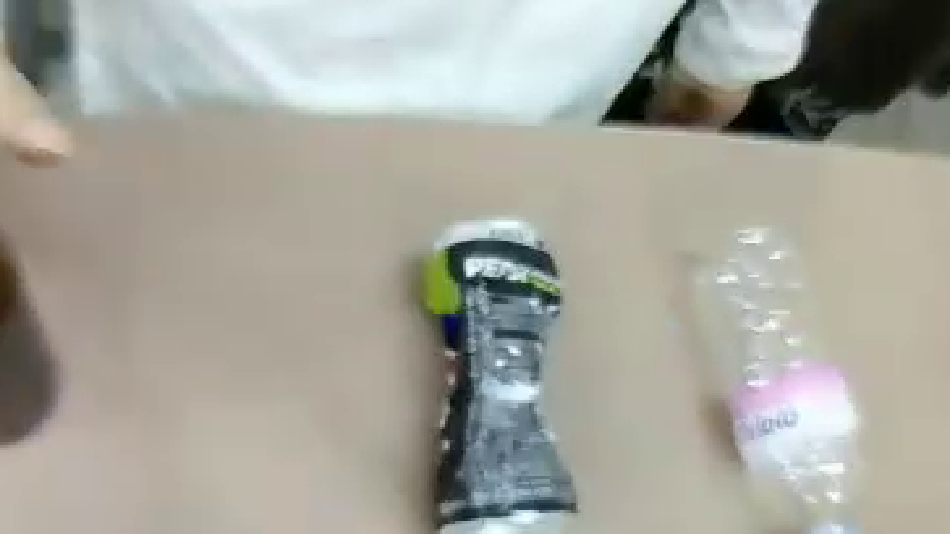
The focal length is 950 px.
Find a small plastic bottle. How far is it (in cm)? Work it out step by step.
Position in the image: (789, 396)
Endpoints: (734, 427), (845, 390)
Span in the image = √((845 − 734)² + (427 − 390)²) = 117 px
Real span ≈ 5.5 cm
Depth = focal length × real span ÷ span in the image = 950 × 5.5 ÷ 117 = 44.7 cm
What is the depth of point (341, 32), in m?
0.42
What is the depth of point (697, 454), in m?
0.45
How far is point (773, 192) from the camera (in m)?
0.51
